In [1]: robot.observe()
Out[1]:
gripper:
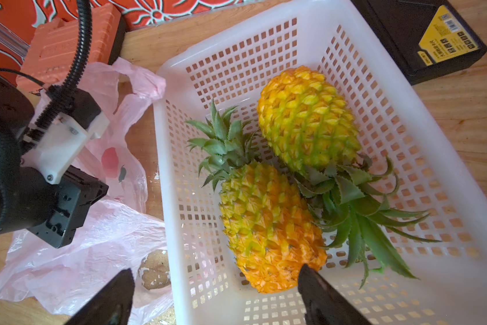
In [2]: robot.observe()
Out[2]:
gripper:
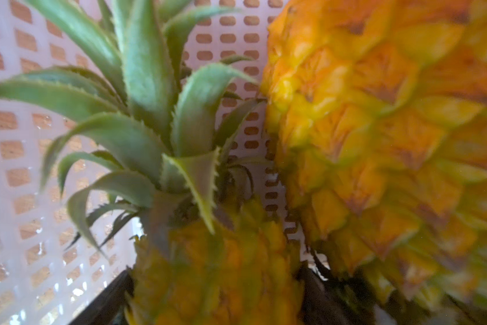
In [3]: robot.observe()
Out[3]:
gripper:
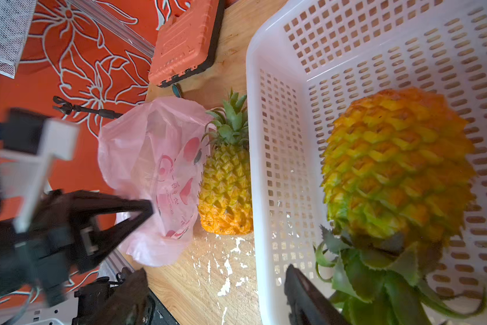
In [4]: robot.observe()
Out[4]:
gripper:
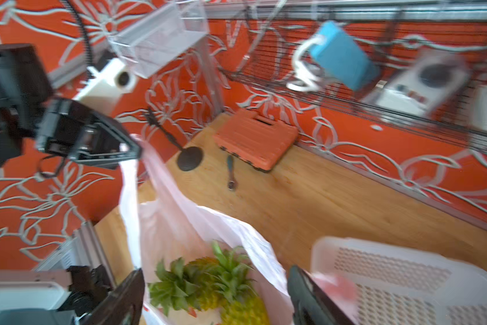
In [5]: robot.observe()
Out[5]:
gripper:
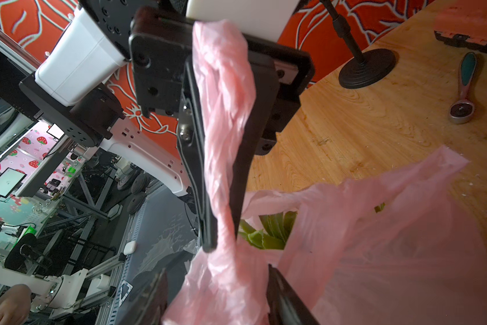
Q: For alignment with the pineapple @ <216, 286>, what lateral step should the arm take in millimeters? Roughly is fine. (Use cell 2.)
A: Left 1 millimetre
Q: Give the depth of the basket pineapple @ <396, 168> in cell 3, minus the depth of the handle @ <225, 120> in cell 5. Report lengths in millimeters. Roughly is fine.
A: 65 millimetres
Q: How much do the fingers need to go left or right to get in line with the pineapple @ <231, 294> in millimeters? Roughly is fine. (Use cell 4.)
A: Right 23 millimetres
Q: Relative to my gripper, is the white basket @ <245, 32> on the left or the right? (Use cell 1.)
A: Right
